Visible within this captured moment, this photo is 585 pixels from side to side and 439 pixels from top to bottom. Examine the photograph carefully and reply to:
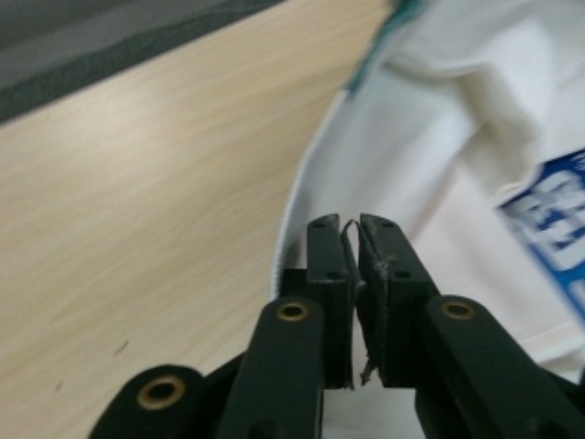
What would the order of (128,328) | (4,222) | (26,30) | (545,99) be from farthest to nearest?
(26,30) > (4,222) > (128,328) > (545,99)

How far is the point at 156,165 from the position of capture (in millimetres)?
286

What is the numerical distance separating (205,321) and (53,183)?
0.503 ft

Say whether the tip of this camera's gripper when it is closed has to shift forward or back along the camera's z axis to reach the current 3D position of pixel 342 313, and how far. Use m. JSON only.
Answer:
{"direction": "back", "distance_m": 0.034}

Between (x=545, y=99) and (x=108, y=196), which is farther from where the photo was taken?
(x=108, y=196)

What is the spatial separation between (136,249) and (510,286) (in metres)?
0.210

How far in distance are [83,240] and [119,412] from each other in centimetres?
23.1

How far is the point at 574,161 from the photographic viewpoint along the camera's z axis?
16.0cm

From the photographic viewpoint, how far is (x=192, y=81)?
32.8 centimetres

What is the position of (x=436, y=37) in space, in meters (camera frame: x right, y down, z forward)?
(0.063, -0.080, 0.169)

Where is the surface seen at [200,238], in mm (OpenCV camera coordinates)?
(-57, 12, 252)

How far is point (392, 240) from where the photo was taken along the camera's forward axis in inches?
3.66

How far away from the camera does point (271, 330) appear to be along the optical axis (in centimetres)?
6.6

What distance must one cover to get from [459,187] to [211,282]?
5.87 inches

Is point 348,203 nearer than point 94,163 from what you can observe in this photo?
Yes

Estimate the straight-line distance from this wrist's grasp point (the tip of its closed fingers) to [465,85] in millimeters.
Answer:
107

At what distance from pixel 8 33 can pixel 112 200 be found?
4.989 feet

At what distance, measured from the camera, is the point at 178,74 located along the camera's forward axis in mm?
335

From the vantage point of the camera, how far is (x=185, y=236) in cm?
25.3

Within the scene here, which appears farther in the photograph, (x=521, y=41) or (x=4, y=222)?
(x=4, y=222)

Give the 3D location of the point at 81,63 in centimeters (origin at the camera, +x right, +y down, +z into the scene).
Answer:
(-67.1, -49.9, 130.4)

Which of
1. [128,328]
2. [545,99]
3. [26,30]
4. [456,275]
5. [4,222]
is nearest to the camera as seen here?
[456,275]

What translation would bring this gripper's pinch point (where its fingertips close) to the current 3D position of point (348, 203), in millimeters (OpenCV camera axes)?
(3, -13, 28)

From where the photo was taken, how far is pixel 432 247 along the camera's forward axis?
0.463 feet

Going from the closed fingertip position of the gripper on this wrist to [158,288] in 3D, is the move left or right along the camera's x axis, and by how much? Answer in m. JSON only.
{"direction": "left", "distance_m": 0.095}

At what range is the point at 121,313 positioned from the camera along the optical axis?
23.1cm

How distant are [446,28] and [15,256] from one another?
27.6cm
